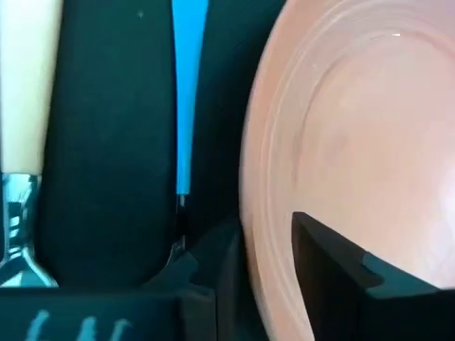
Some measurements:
**Is the pixel column number of the plate at pixel (375, 142) higher than that of the image's centre column?**
yes

**Pushing it toward the image centre, which direction does the plate at pixel (375, 142) go: left or right?**
left

**Sliding the blue-handled spoon at pixel (187, 95) straight sideways in the image until it meets the fork at pixel (26, 95), which direction would it travel: right or left?**
left

**Turn this photo 90° to the right: does the blue-handled spoon at pixel (187, 95) end up below or above the fork at pixel (26, 95)?**
below

